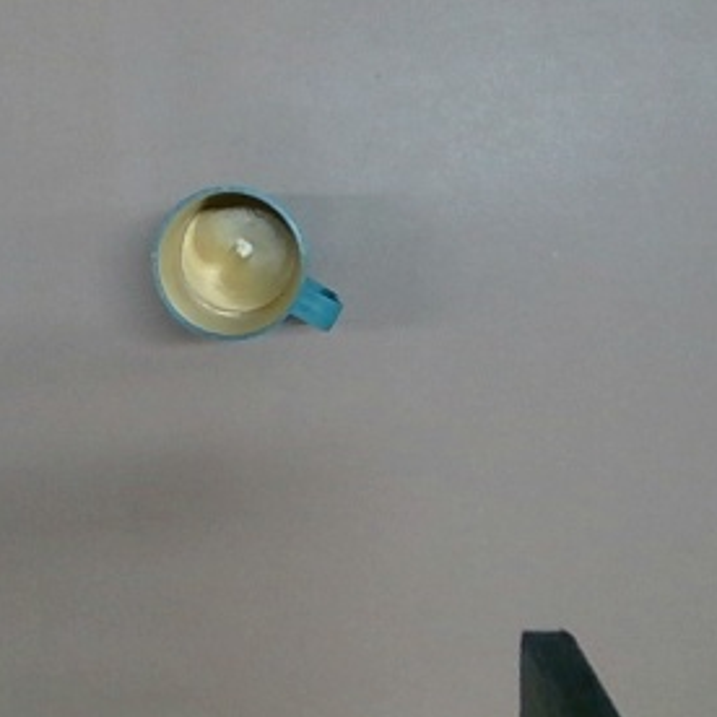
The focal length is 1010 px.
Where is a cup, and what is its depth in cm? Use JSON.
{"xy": [229, 255], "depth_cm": 62.6}
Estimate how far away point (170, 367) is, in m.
0.638
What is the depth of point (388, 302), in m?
0.631
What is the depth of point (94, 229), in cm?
63.4
